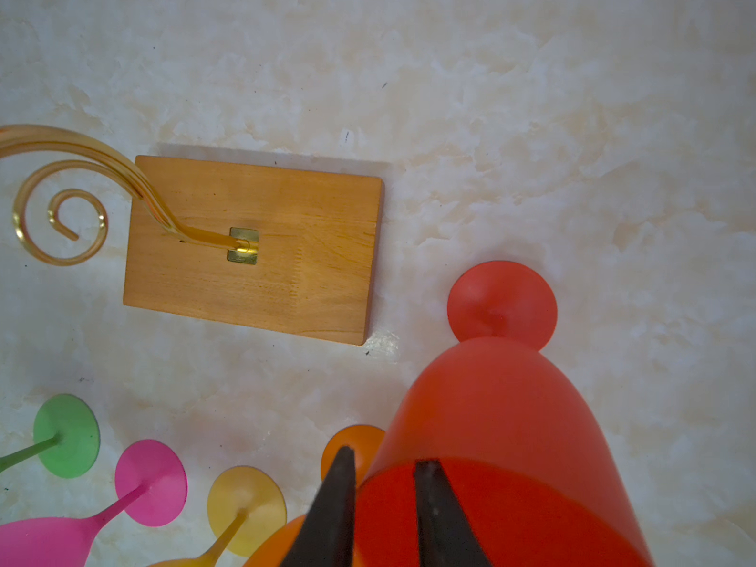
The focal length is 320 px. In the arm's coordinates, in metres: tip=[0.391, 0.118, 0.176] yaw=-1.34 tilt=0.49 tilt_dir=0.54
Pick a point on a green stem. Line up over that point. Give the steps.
Green stem: at (33, 450)
Where the gripper would land: (378, 465)
Gap right in the picture ≈ -0.331 m
Gap up in the picture ≈ -0.087 m (as if seen from straight overhead; perspective puts the point's pixel above the landing spot)
Picture right, in the arm's axes = (cos(yaw), sin(yaw)) = (cos(-1.34), sin(-1.34)) = (0.229, -0.973)
Picture up, in the arm's axes = (-sin(yaw), cos(yaw)) = (0.973, 0.229)
Move = gap right × picture right + gap up × picture up = -0.331 × (0.229, -0.973) + (-0.087) × (0.973, 0.229) = (-0.160, 0.302) m
Target = tip + move = (0.391, 0.118) + (-0.160, 0.302) = (0.231, 0.420) m
Length of the move = √((-0.160)² + 0.302²) = 0.342 m
Lined up before the move (within 0.02 m)? 0.342 ≥ 0.02, so no
